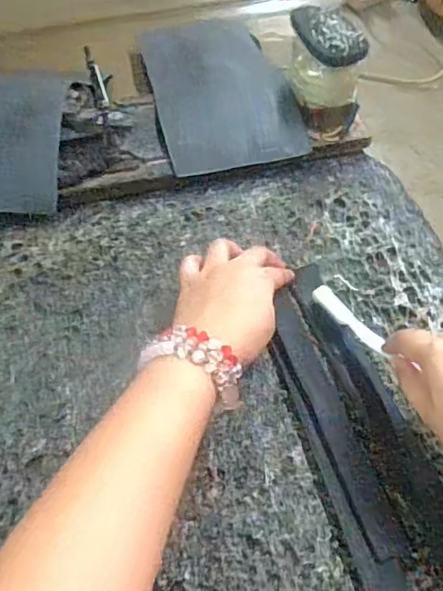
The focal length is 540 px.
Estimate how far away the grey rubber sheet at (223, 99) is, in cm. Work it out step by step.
Edge pixels: (205, 20), (243, 167)
Real size ≈ 17.6 cm
Size in the image = √((243 − 205)² + (167 − 20)²) = 152 px
Depth = focal length × real size ÷ size in the image = 540 × 17.6 ÷ 152 = 62.5 cm
